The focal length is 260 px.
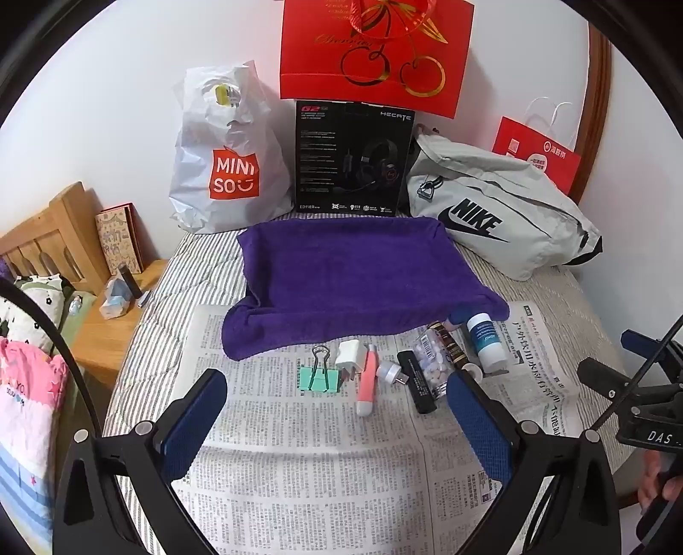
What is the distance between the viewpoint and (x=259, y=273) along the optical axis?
1.159 feet

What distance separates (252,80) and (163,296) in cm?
35.5

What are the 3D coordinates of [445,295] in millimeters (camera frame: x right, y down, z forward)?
(161, -2, 371)

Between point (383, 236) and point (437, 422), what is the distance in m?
0.323

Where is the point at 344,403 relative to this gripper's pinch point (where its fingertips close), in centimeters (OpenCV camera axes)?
(0.7, 7.8, 13.0)

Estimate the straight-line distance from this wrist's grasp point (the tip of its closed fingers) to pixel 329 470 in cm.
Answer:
14.0

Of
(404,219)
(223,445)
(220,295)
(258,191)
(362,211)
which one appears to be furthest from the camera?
(362,211)

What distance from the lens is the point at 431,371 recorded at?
0.935 feet

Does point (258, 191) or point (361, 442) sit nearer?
point (361, 442)

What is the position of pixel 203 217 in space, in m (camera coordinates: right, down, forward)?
(-0.246, -0.144, 0.419)

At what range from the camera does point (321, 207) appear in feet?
1.659

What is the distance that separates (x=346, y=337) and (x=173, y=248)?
2.045 feet

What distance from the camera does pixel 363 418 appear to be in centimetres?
24.9

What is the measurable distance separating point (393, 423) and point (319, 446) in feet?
0.260

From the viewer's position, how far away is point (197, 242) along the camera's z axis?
1.428 feet

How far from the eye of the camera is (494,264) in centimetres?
42.7

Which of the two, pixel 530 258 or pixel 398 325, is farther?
pixel 530 258

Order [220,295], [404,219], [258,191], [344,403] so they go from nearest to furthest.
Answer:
[344,403]
[220,295]
[258,191]
[404,219]

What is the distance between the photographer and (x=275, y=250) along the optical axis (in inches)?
16.24

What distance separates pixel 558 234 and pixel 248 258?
507 millimetres

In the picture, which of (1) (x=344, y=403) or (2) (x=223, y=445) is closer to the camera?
(2) (x=223, y=445)

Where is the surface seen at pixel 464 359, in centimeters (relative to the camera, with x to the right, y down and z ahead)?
(15.7, 7.8, 29.2)

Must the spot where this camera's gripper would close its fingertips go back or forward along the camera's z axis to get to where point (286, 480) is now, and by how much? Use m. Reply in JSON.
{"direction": "forward", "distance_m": 0.060}

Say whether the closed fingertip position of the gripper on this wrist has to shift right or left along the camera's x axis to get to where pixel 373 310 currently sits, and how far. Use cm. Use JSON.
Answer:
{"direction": "right", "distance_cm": 4.1}

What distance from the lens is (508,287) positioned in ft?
1.324

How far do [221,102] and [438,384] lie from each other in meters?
0.460

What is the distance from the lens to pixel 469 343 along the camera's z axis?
0.319 meters
